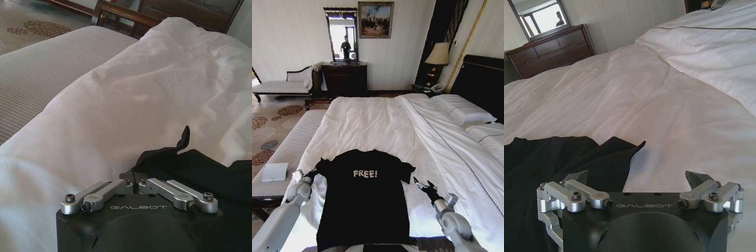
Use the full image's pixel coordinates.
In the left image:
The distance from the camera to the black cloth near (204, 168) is 26.4 cm.
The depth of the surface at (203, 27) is 252.9 cm.
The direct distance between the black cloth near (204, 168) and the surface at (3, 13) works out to 293.7 cm.
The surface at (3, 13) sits 237.4 cm from the camera.
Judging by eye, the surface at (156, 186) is 15.7 cm from the camera.
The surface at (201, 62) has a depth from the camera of 67.5 cm.
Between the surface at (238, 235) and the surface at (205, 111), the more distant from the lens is the surface at (205, 111).
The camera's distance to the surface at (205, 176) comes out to 25.9 cm.
